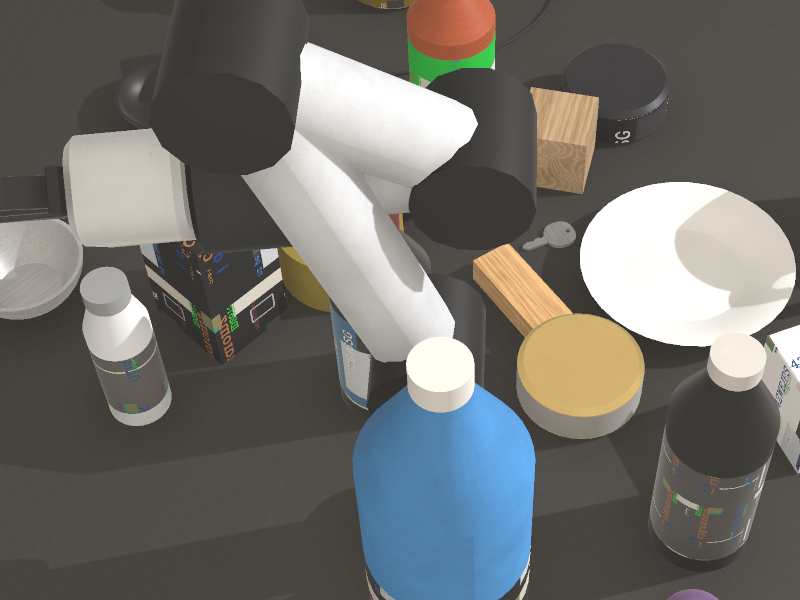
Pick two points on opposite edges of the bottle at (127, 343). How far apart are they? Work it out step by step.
Real span: about 4.3 cm
Endpoints: (91, 356), (154, 335)
Span in the image = sqrt((154 - 91)^2 + (356 - 335)^2) = 66 px
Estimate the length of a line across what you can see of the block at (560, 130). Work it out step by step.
Real span: about 7.3 cm
Endpoints: (556, 189), (564, 92)
Span in the image = sqrt((564 - 556)^2 + (189 - 92)^2) = 97 px
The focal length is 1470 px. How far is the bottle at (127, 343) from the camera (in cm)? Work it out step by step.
Depth = focal length * real span / span in the image = 1470 * 4.3 / 66 = 95.8 cm
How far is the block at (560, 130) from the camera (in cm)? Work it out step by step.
Depth = focal length * real span / span in the image = 1470 * 7.3 / 97 = 110.6 cm
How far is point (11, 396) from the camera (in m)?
1.025
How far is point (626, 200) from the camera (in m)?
1.089
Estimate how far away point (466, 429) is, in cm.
65.8
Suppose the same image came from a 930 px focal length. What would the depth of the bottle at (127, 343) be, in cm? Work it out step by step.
Depth = focal length * real span / span in the image = 930 * 4.3 / 66 = 60.6 cm
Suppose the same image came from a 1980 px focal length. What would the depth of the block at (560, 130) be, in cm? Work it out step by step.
Depth = focal length * real span / span in the image = 1980 * 7.3 / 97 = 149.0 cm
